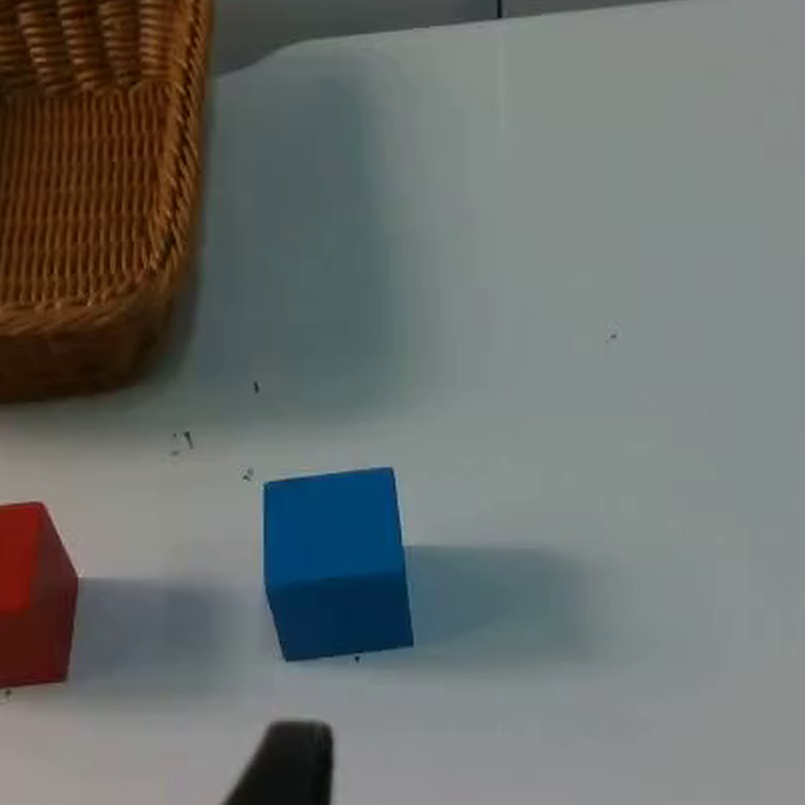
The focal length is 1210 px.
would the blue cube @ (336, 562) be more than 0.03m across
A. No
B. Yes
B
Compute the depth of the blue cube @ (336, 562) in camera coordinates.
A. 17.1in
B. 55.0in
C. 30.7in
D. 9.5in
A
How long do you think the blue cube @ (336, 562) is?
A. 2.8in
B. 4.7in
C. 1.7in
A
